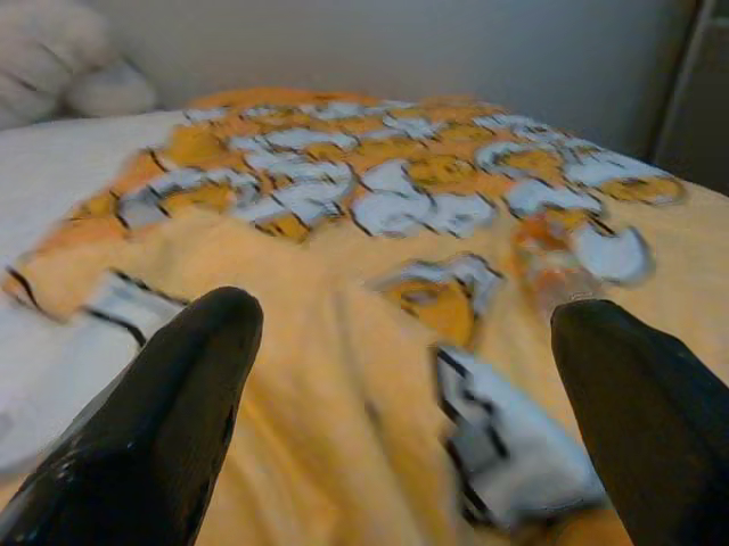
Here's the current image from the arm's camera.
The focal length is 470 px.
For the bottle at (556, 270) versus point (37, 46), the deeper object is point (37, 46).
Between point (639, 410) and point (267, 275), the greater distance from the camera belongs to point (267, 275).
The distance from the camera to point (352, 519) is 23.8 centimeters.
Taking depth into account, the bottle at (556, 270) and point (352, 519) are 25.5 centimeters apart.
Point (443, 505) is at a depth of 24.4 centimeters.
